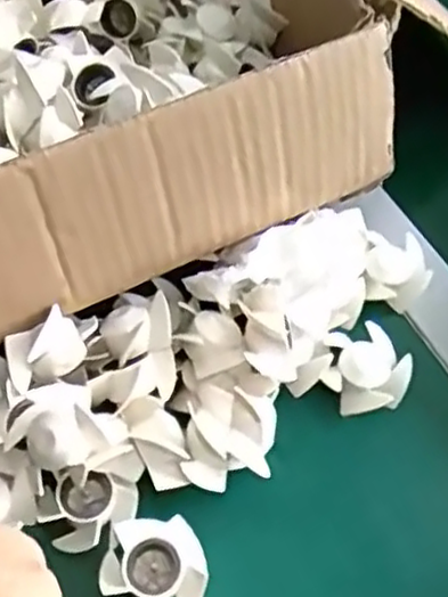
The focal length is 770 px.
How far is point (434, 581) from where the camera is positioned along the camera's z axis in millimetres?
350

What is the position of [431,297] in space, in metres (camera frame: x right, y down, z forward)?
(0.110, -0.001, 0.416)

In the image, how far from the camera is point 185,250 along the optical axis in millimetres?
361

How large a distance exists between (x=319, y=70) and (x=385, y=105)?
48 millimetres

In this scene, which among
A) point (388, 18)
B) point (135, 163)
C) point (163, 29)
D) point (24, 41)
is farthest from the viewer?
point (163, 29)

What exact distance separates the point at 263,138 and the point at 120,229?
7.8cm

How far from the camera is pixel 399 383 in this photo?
1.261ft

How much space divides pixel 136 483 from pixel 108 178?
134mm

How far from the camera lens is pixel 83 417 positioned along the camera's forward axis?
0.328 metres

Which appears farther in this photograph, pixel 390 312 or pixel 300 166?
pixel 390 312

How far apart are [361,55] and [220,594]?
24.4 cm

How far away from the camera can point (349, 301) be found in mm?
399

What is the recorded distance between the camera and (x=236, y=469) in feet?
1.190

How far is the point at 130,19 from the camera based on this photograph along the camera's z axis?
454 mm

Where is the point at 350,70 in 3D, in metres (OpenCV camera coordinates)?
(0.058, -0.104, 0.348)

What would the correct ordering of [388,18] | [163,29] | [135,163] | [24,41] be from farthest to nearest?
1. [163,29]
2. [24,41]
3. [388,18]
4. [135,163]

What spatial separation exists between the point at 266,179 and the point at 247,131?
2.9cm

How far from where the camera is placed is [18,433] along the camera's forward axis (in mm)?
336

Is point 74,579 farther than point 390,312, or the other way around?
point 390,312

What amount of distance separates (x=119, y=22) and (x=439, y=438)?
0.971 feet

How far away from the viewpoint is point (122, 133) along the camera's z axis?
309 mm

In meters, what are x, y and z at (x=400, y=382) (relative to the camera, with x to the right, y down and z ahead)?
(0.086, 0.040, 0.385)

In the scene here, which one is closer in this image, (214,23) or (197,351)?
(197,351)
